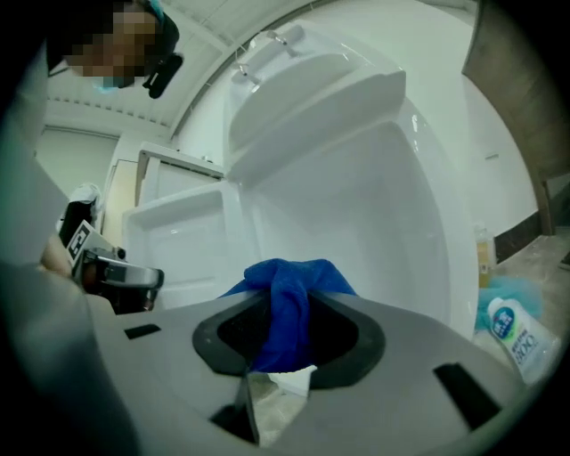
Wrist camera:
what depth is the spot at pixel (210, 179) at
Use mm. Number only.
686
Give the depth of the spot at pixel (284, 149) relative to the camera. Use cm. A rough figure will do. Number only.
17
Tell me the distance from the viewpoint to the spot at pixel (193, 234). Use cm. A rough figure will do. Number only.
23
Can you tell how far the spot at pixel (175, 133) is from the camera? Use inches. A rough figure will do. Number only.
73
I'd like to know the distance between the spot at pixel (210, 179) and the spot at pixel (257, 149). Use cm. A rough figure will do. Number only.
67
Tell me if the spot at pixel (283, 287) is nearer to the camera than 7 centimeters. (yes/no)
No
